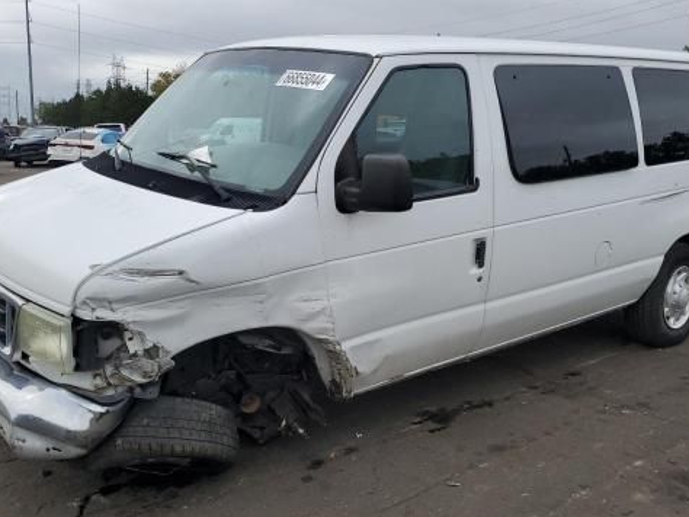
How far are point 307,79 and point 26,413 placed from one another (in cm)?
198

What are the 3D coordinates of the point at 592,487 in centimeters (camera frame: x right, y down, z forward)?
(119, 110, 373)

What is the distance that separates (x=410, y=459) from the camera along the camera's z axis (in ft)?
13.1

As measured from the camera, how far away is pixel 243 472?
3802 millimetres

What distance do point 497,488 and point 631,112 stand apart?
2.69m

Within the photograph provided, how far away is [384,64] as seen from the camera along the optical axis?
3771mm

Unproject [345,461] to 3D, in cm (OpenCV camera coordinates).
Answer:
(0, 103, 396)

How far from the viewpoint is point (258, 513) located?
3.45 meters

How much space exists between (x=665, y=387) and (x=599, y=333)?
1.19 meters

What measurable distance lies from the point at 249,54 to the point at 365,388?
193 cm

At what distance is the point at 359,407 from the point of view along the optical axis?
4.62 m

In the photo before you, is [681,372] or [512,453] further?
[681,372]

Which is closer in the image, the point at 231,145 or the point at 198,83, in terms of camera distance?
the point at 231,145

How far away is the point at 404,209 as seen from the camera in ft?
11.3

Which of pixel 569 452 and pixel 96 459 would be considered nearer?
pixel 96 459

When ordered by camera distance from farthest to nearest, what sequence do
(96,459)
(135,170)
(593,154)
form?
(593,154) > (135,170) > (96,459)

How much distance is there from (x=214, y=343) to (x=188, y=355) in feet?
0.41

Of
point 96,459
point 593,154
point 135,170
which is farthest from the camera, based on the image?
point 593,154

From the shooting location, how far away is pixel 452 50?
13.3 feet

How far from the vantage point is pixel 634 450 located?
4.13 meters

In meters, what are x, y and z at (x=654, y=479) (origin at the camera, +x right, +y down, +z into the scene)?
(1.53, 1.09, 3.82)

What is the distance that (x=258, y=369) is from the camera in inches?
147

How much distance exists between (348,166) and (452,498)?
1.61 metres
